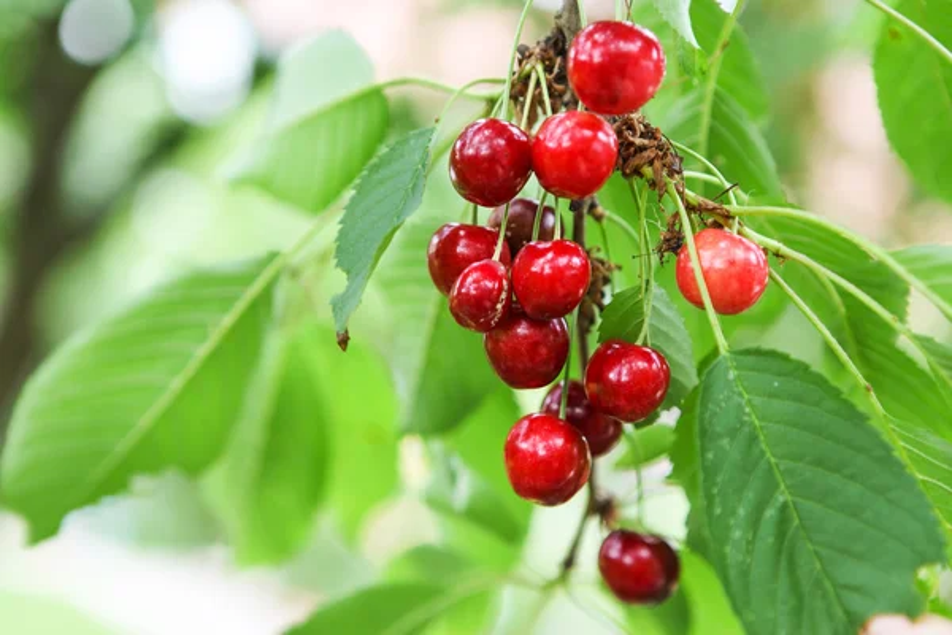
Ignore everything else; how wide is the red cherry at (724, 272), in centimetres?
2.0 cm.
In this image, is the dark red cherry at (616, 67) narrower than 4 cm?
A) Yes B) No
A
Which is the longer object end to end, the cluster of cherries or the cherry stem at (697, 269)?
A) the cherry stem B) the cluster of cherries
B
